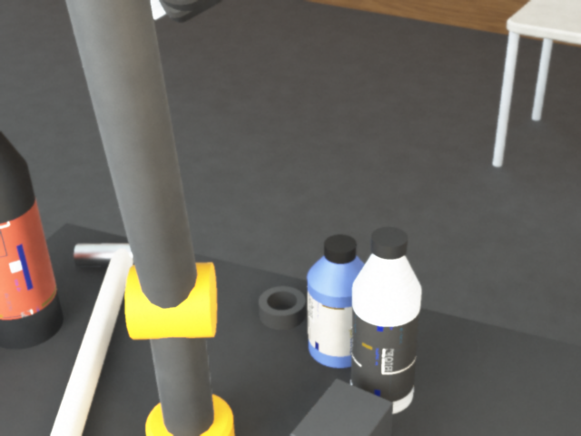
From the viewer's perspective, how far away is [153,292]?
566 mm

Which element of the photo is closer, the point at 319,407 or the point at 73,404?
the point at 319,407

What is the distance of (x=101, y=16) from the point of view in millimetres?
399

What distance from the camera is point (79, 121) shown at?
283.0cm

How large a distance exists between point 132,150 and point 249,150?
84.68 inches

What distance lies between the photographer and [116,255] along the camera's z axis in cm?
90.1

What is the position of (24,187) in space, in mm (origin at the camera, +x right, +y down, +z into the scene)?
(-248, -28, 737)

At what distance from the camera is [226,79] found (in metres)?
3.116

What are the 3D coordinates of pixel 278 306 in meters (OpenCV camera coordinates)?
(-0.013, 0.096, 0.856)

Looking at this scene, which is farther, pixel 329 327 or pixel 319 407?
pixel 329 327

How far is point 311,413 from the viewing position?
657 mm

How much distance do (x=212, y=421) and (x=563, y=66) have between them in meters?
2.825

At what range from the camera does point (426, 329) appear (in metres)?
0.818

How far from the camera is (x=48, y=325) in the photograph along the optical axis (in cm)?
81.4

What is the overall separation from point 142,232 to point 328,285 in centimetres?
25.5

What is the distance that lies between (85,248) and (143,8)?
0.547m

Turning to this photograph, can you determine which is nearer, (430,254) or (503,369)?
(503,369)
